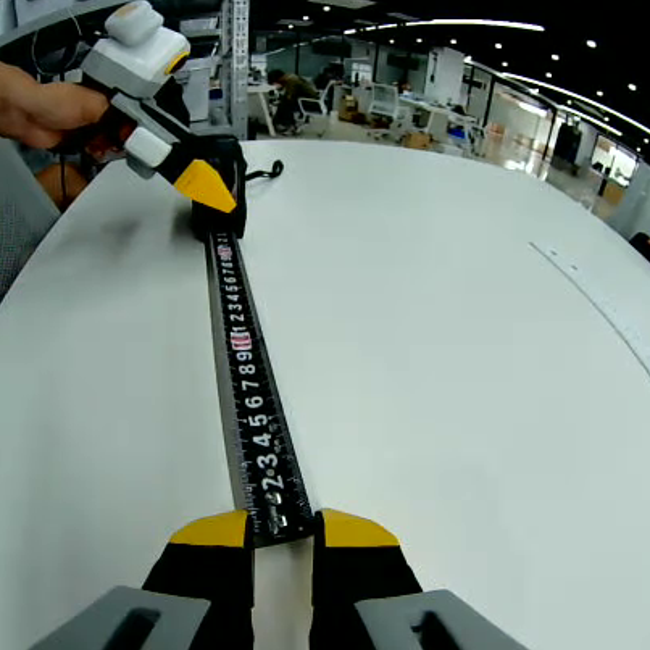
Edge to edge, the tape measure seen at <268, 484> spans 2.6 cm.
